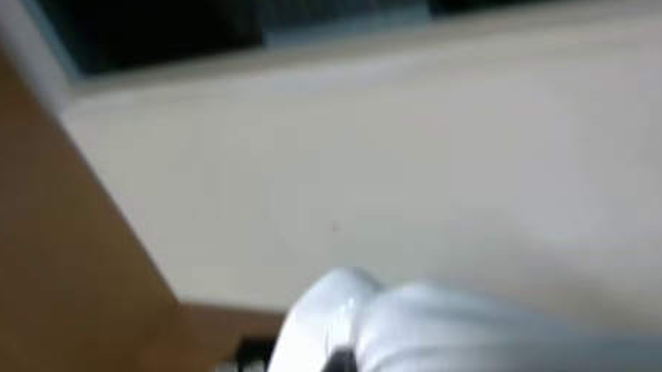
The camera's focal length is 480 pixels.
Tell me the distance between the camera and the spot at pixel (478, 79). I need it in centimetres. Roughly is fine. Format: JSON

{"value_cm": 42}

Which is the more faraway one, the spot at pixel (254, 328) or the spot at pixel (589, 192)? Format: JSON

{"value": "spot at pixel (254, 328)"}

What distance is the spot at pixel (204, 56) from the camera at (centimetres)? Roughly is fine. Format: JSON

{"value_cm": 56}

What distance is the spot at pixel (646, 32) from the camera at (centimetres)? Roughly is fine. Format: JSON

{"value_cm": 35}

